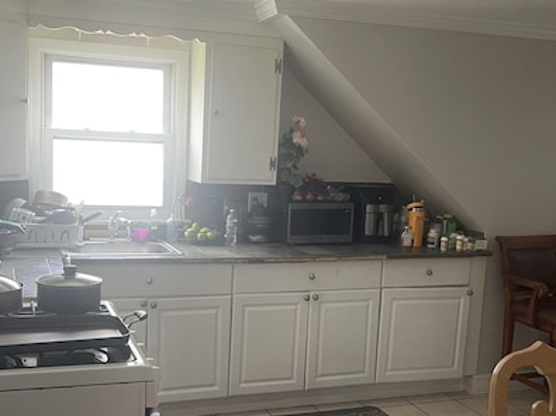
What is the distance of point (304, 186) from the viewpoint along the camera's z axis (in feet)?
13.0

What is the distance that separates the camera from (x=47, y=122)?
369cm

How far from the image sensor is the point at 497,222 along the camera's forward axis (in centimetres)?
401

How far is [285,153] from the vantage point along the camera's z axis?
154 inches

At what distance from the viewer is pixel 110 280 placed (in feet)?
10.4

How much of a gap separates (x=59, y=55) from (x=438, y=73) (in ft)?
6.69

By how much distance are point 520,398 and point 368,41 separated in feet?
7.25

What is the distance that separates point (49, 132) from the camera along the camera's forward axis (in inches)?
145

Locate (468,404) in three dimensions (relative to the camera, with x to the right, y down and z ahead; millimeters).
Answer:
(1057, 1096, 3855)

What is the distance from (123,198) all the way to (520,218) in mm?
2291

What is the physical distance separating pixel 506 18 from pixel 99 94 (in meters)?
2.22

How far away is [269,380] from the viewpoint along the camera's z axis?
353cm

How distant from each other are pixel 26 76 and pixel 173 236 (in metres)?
1.13

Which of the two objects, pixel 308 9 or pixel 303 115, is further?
pixel 303 115

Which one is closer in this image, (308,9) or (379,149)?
(308,9)

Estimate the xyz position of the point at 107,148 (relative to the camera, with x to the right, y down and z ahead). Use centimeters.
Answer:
(-96, -34, 386)

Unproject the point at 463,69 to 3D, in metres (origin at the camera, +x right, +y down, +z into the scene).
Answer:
(1.01, -0.75, 3.87)

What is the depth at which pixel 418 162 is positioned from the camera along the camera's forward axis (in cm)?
386

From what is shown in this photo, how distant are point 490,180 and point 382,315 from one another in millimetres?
1001

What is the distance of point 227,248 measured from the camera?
3.63 metres
